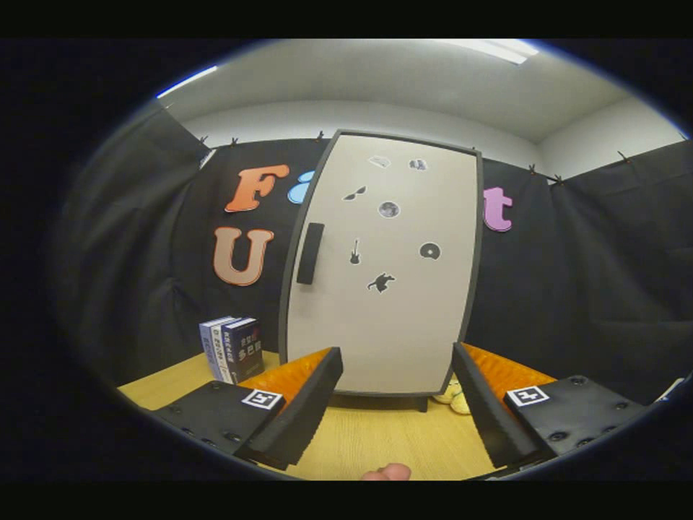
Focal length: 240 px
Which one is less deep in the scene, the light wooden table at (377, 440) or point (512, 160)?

The light wooden table at (377, 440).

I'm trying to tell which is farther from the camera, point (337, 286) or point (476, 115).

Point (476, 115).

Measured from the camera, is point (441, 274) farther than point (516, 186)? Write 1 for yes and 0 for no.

0

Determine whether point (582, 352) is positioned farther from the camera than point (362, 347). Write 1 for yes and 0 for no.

1

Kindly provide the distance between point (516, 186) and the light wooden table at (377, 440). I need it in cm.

139.2cm.

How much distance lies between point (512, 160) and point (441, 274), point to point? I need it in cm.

234.7cm.

